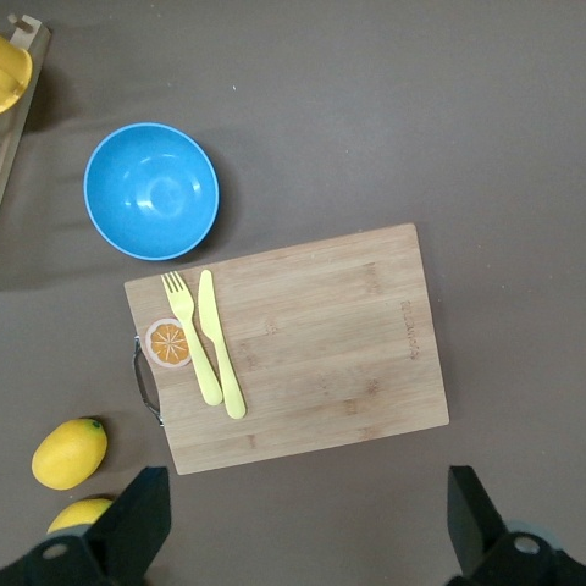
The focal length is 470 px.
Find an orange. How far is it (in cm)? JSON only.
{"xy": [166, 344], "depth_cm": 53.1}
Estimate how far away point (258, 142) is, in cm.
51.2
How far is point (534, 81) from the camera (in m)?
0.51
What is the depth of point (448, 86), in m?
0.51
